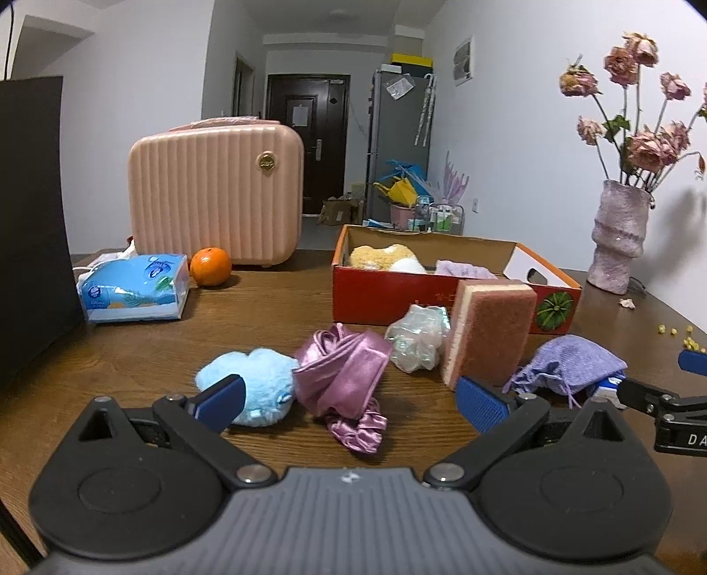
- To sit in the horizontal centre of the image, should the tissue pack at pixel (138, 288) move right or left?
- Right
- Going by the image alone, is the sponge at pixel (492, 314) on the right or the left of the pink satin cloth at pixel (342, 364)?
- Right
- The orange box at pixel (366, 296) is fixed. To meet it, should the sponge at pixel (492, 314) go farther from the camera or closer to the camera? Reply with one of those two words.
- Farther
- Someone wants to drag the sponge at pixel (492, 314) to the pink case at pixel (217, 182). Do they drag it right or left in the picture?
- Left
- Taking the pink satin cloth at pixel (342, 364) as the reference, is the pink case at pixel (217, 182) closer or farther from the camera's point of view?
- Farther
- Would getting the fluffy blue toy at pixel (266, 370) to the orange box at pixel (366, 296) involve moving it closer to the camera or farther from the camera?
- Farther
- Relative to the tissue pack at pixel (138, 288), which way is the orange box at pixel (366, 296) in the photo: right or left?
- Right
